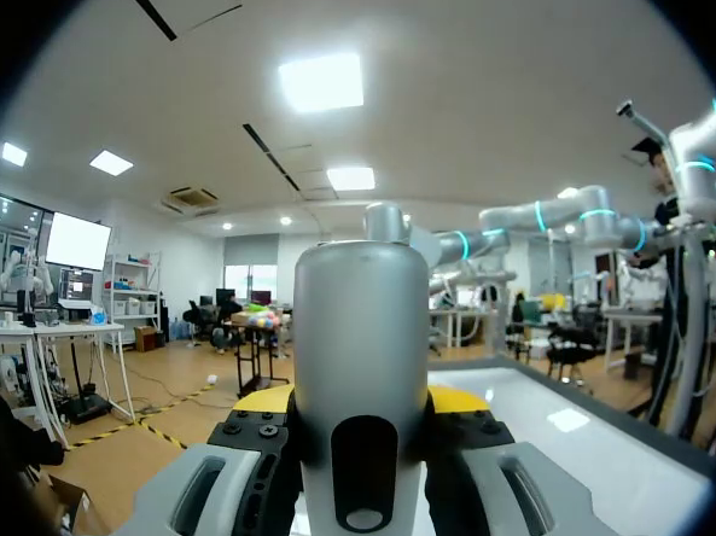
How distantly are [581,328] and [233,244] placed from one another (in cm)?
636.1

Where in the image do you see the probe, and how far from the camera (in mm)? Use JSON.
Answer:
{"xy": [361, 341], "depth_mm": 73}

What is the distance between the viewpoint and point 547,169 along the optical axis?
2534mm

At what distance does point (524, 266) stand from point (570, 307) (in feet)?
4.295

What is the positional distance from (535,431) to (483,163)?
3.197 metres

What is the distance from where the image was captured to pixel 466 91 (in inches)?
64.14

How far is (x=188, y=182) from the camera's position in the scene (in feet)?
9.792

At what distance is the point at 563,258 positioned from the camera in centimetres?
386.3

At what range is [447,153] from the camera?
2.663 meters

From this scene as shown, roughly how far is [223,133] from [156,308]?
3.496m

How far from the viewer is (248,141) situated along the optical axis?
2354 millimetres

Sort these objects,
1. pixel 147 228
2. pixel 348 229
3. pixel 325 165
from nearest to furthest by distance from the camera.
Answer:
pixel 325 165 < pixel 147 228 < pixel 348 229

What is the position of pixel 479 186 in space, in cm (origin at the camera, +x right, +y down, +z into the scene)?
(178.5, -122.1, 334.1)

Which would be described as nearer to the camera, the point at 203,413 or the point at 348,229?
the point at 203,413

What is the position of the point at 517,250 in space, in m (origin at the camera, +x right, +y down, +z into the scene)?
(3.214, -0.384, 4.458)

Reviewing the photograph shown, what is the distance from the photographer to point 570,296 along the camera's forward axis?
3.717 meters

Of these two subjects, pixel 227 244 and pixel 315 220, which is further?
pixel 227 244

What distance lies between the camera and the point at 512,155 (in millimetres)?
2435
